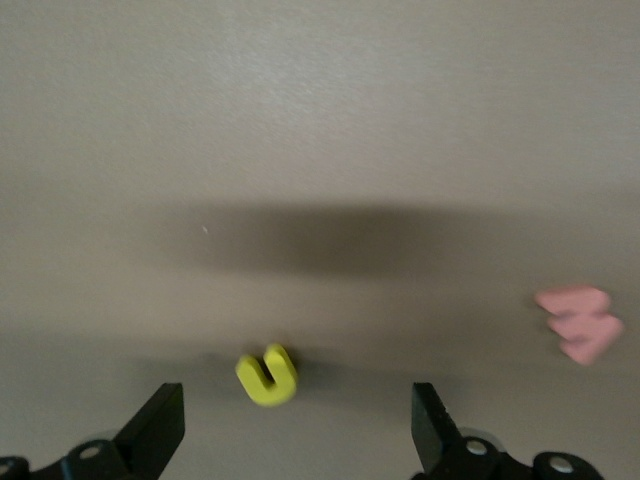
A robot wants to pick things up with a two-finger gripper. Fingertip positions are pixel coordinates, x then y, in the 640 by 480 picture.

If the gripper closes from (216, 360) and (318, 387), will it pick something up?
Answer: Yes

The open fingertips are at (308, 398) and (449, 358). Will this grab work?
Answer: No

